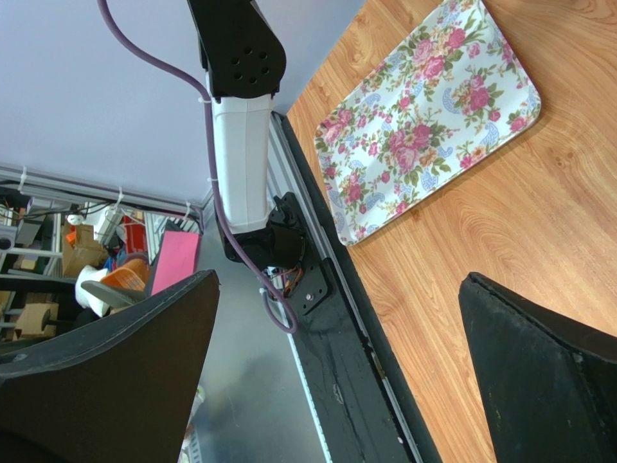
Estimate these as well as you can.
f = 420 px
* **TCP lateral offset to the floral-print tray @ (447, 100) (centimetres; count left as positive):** -13.0
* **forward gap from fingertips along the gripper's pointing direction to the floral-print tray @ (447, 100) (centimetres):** 34.8
